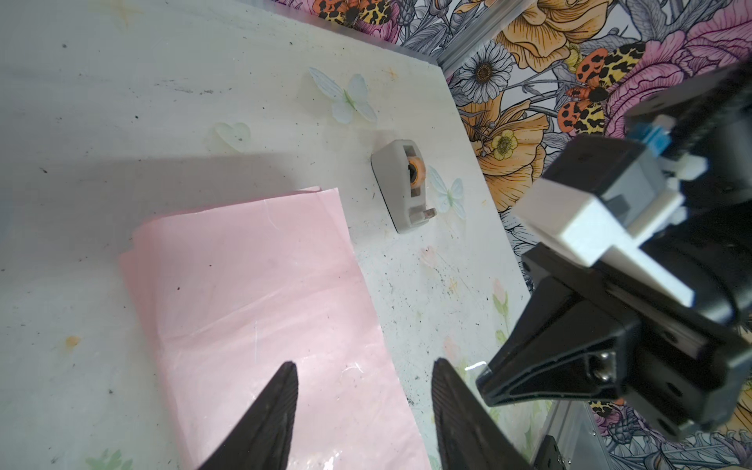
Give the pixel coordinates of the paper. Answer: (260, 284)
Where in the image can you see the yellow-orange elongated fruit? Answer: not in the image
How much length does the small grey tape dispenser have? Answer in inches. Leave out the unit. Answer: 4.5
